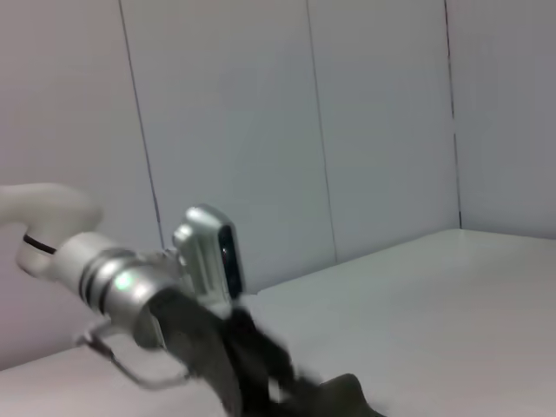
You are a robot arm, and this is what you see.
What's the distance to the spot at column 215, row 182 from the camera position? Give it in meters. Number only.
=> 1.026
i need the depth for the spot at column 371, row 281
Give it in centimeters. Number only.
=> 103.1
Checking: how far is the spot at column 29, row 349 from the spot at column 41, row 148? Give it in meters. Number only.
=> 0.339
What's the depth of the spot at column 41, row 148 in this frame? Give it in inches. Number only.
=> 34.1
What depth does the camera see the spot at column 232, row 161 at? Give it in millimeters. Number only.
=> 1039
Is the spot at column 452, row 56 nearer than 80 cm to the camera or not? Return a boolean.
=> False
